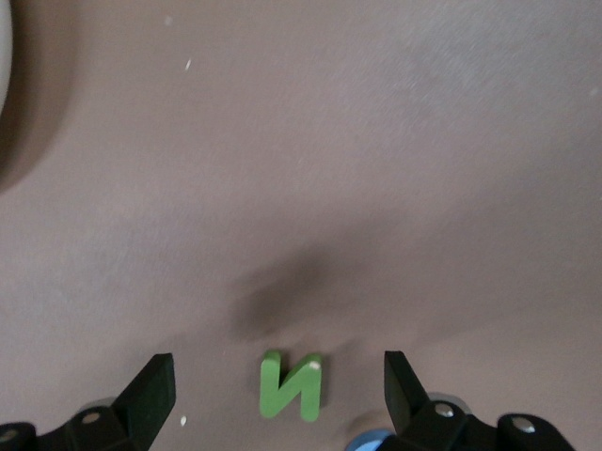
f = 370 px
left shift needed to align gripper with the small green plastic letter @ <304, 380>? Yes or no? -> No.
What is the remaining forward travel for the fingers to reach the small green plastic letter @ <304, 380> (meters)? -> 0.012
